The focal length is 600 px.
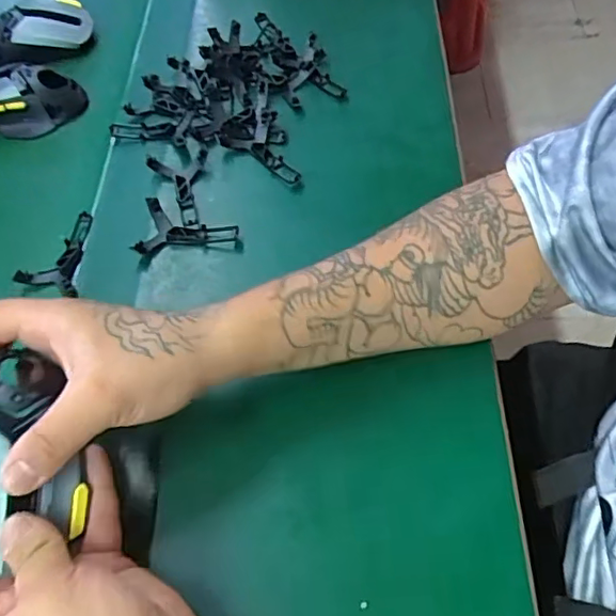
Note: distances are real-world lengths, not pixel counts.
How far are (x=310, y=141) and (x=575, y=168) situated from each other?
0.23 m

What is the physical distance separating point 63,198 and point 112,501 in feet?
1.57

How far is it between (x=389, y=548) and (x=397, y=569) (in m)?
0.01

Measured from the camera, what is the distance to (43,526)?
287 mm

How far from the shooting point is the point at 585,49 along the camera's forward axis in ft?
5.20

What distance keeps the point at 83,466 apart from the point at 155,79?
36.0 cm

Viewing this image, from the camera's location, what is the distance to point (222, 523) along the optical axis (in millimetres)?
344

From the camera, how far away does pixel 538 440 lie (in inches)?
20.27

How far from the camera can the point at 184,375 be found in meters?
0.31

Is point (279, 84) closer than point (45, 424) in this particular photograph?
No

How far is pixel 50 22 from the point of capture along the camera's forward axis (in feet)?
1.88

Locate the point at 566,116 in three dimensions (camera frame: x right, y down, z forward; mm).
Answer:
(662, -491, 1564)

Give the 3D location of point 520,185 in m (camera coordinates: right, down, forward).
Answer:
(0.129, -0.075, 0.371)

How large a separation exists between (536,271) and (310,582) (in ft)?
0.74

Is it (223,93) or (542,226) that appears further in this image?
(223,93)

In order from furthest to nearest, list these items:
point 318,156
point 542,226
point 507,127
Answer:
1. point 507,127
2. point 318,156
3. point 542,226

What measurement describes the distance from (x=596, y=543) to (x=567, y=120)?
4.706 feet

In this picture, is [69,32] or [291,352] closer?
[291,352]

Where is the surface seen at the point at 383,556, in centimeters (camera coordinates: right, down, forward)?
(4.3, 14.1, 34.6)

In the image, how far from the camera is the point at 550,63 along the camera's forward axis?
158.0 cm

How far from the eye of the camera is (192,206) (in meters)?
0.47

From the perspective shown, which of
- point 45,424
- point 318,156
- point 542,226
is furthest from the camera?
point 318,156

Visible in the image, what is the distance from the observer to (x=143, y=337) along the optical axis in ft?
1.00
